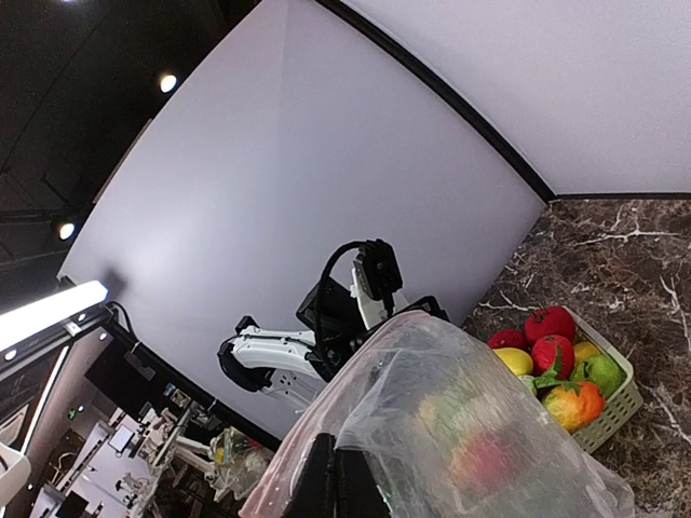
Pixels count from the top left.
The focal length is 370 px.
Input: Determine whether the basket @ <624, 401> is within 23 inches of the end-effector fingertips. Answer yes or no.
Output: yes
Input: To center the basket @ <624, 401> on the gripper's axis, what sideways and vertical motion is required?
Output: 13.9 inches to the right / 8.5 inches down
